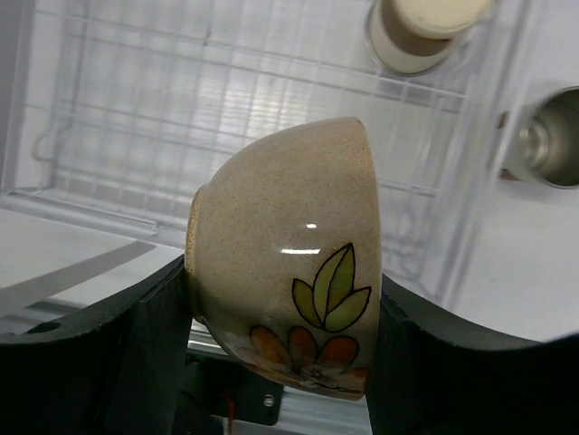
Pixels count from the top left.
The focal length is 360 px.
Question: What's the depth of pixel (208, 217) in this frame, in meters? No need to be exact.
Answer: 0.12 meters

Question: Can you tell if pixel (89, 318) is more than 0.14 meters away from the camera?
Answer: No

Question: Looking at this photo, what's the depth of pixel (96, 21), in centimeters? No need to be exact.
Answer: 36 centimeters

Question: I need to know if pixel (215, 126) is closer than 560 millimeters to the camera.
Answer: Yes

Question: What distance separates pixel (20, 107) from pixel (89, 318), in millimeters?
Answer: 402 millimeters

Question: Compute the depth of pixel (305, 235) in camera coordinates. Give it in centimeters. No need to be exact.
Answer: 10 centimeters

